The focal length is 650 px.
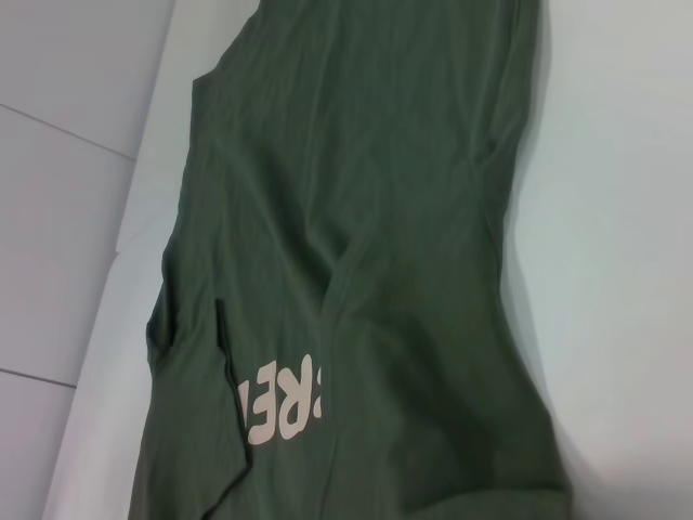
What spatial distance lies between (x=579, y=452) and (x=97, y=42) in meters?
1.154

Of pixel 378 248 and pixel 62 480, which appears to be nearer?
pixel 378 248

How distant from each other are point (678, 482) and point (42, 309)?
0.928 m

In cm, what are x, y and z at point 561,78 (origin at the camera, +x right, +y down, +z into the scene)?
(10.0, -8.8, 31.6)

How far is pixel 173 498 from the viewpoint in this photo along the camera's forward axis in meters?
0.502

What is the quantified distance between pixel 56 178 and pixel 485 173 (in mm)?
887

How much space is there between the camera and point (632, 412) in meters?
0.232

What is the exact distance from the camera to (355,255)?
0.400 meters

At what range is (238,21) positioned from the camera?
2.773 feet

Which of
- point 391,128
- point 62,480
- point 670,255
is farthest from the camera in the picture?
point 62,480

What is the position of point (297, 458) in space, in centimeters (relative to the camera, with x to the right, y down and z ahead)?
(-3.2, 11.4, 38.3)

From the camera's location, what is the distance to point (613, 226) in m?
0.264

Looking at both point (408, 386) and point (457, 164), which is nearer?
point (408, 386)

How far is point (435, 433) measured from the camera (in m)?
0.288

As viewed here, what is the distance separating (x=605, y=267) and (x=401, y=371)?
4.27 inches

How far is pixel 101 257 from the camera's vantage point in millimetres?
1035

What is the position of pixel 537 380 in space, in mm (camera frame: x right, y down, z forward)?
(76, 48, 270)

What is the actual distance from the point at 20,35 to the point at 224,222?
2.307ft

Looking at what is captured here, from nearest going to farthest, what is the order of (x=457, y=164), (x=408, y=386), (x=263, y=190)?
1. (x=408, y=386)
2. (x=457, y=164)
3. (x=263, y=190)

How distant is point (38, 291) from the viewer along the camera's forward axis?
96.3 cm

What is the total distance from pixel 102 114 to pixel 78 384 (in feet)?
1.518

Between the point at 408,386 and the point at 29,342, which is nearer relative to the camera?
the point at 408,386

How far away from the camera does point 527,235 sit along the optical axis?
30.1 centimetres
